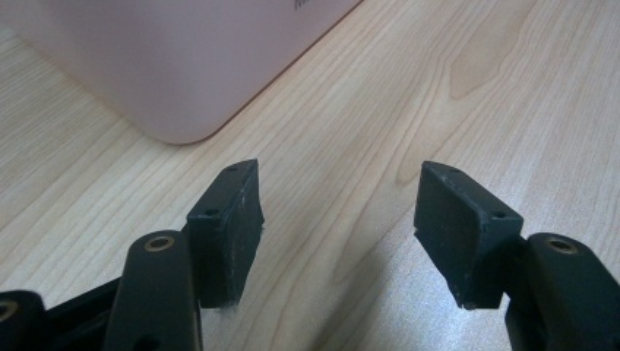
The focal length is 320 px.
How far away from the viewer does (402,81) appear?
0.166 meters

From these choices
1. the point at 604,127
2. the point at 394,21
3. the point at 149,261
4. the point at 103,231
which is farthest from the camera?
the point at 394,21

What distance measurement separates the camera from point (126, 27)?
0.092m

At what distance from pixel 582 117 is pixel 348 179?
4.80 inches

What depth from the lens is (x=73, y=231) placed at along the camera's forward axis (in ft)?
0.415

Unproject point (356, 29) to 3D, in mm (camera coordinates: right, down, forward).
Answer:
(27, -85, 184)

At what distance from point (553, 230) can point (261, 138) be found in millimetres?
130

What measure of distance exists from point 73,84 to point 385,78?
0.531 feet

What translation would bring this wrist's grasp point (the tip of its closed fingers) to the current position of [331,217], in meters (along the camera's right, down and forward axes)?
(-0.001, 0.009, 0.017)

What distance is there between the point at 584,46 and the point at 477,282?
18.4cm

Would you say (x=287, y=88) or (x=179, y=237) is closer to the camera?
(x=179, y=237)

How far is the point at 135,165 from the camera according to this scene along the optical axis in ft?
0.462

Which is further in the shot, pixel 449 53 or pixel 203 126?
pixel 449 53

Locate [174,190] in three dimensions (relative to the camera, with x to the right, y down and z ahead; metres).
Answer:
(-0.058, 0.006, 0.135)

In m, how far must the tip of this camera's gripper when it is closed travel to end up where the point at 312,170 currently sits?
0.030

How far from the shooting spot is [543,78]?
16.7cm

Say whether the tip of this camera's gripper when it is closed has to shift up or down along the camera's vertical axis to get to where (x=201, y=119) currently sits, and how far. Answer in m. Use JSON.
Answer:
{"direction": "up", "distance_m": 0.031}

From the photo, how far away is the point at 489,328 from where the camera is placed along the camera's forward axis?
0.365 ft

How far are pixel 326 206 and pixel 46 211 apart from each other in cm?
11.6

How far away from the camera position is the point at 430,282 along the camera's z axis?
119 mm

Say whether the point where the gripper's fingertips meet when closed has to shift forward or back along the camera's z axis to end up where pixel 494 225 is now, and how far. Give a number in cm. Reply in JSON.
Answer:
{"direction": "back", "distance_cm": 4.4}

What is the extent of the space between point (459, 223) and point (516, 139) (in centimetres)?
9.7

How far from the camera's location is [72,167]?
14.0 cm

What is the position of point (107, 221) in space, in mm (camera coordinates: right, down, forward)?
(-83, 19, 129)

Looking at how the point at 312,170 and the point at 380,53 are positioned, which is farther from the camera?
the point at 380,53

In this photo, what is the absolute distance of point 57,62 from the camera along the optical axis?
156 mm

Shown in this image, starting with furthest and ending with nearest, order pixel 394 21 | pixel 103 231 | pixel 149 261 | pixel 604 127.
pixel 394 21, pixel 604 127, pixel 103 231, pixel 149 261
